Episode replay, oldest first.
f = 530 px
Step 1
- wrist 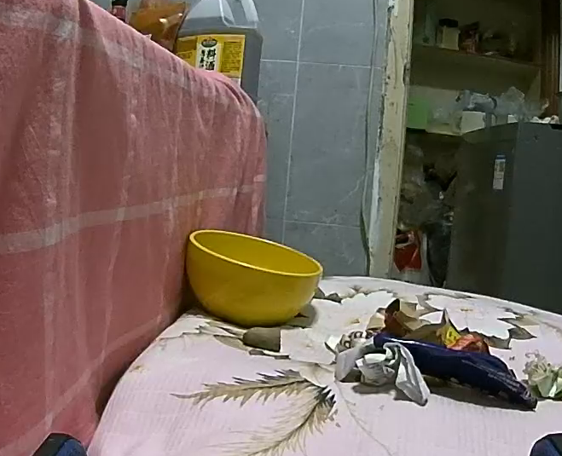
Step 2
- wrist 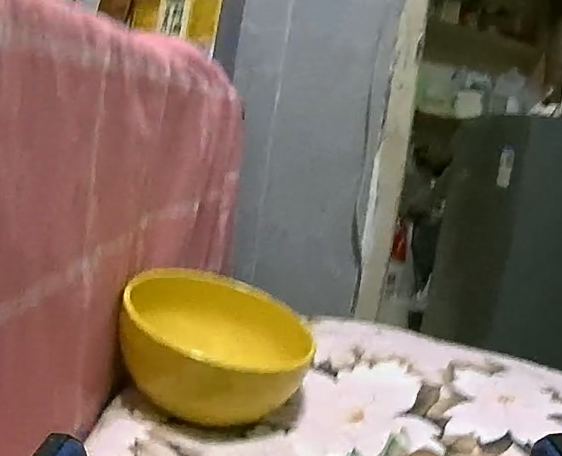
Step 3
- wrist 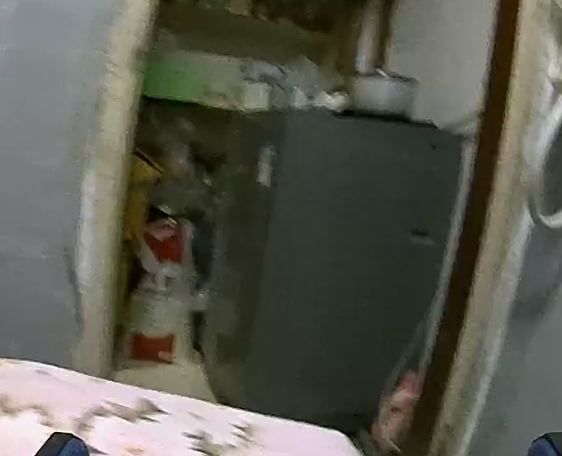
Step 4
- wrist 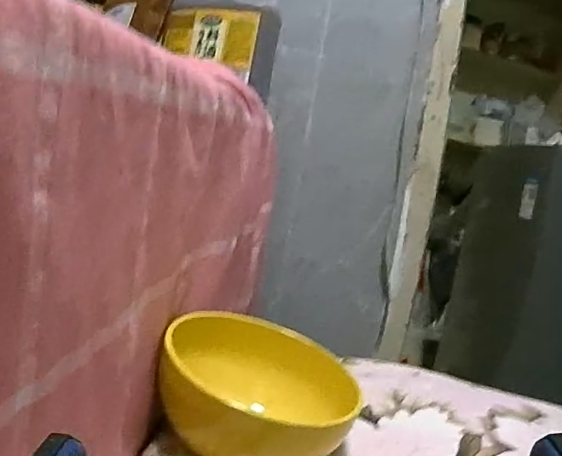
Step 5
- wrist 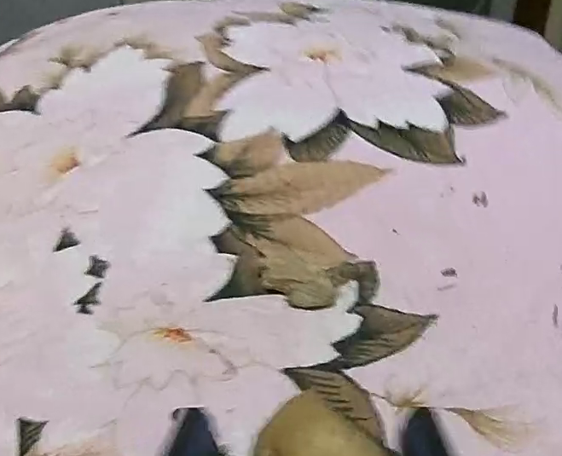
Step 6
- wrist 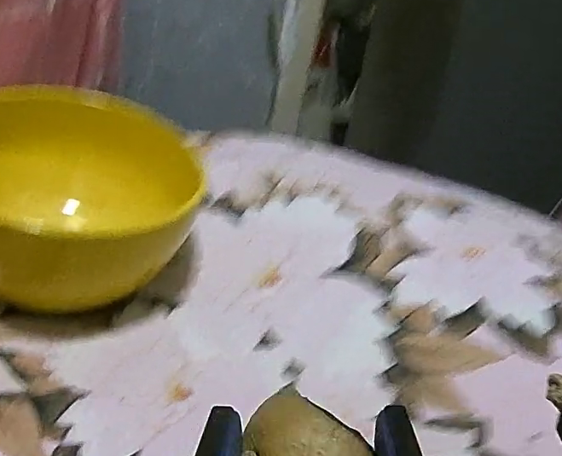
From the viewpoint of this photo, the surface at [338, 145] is 1663mm away.
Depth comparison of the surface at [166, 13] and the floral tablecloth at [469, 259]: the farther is the surface at [166, 13].
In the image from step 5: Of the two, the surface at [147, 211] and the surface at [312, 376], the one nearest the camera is the surface at [312, 376].
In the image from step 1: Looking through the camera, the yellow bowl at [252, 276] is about 459mm away.
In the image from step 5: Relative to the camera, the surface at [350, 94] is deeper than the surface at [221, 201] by 29mm.
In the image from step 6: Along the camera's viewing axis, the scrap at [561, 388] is 163mm out.
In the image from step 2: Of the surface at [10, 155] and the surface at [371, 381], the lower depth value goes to the surface at [10, 155].
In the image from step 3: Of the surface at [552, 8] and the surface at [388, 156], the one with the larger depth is the surface at [388, 156].
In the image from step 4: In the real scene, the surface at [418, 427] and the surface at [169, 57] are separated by 309mm, point to point.
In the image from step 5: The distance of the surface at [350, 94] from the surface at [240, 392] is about 135mm.
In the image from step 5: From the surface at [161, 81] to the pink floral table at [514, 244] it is 160mm.
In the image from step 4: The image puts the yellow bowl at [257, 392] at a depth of 383mm.
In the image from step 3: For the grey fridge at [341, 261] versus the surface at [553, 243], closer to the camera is the surface at [553, 243].
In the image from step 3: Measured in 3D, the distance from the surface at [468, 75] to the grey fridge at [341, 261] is 633mm.
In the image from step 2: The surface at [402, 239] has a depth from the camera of 1685mm.
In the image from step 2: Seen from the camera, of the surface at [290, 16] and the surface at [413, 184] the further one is the surface at [413, 184].
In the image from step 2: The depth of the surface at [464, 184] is 1433mm.
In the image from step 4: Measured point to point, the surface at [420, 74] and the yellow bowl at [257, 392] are 532mm apart.
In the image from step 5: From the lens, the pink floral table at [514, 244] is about 164mm away.
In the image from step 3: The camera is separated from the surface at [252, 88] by 2051mm.
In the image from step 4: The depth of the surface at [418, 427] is 368mm.
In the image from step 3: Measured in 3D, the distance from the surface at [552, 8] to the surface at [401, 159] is 522mm.
